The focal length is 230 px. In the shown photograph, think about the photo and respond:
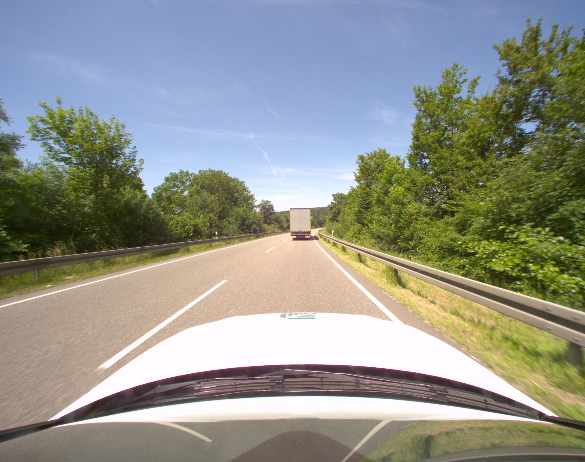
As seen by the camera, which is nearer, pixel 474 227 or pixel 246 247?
pixel 474 227

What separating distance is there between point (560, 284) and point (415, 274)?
2.49 metres

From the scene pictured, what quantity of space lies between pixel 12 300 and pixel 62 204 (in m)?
7.40

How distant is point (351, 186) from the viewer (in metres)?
25.8

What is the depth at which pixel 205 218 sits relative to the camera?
96.1 ft

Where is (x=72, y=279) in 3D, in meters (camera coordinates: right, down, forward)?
(-6.58, 1.44, 6.85)

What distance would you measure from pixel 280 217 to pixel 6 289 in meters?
70.3

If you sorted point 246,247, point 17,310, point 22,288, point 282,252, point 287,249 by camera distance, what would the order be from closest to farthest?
point 17,310 → point 22,288 → point 282,252 → point 287,249 → point 246,247

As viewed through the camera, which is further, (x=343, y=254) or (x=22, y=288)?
(x=343, y=254)

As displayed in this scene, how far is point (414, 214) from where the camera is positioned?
1210 centimetres

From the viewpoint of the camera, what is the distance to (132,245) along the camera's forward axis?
1461cm

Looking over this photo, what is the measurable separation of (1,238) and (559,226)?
52.6 feet

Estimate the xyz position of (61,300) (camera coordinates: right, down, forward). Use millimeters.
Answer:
(-4963, 1479, 4941)

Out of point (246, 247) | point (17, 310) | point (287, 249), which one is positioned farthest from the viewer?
point (246, 247)

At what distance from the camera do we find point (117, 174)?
46.3 feet

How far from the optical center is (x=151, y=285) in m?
6.23

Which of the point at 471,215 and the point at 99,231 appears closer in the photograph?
the point at 471,215

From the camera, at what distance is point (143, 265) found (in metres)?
9.68

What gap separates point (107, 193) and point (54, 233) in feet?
9.29

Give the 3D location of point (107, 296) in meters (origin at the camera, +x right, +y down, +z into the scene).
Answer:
(-4.23, 1.47, 5.24)

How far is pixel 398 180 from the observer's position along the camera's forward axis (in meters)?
13.8

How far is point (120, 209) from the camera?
47.3 ft

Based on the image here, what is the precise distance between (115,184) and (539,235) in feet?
59.2
